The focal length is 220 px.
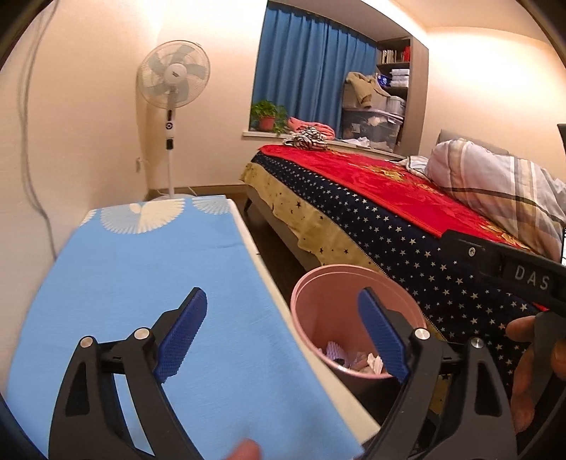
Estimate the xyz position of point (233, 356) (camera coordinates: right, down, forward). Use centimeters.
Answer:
(-5.8, 14.6, 22.1)

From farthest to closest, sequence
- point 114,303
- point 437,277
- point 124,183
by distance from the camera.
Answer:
point 124,183, point 437,277, point 114,303

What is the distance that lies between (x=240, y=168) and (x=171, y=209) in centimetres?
118.6

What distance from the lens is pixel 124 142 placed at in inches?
31.70

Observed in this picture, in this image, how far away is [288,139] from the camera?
1.094m

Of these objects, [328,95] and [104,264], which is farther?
[328,95]

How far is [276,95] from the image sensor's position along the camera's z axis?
201.7 centimetres

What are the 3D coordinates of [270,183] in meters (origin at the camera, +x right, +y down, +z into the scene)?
(-0.057, -0.217, 0.968)

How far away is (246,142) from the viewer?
1.577 metres

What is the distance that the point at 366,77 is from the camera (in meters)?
2.031

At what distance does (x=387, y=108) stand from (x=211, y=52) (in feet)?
6.859

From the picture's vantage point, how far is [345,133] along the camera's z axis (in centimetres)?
243.1

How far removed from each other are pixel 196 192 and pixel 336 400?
1.615 m

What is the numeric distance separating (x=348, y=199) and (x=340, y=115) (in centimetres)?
235.2

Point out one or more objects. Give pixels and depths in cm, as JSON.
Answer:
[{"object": "blue tabletop", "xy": [141, 283], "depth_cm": 30.3}]

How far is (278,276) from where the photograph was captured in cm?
94.8

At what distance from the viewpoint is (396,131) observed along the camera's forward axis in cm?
212.0

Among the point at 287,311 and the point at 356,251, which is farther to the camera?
the point at 356,251
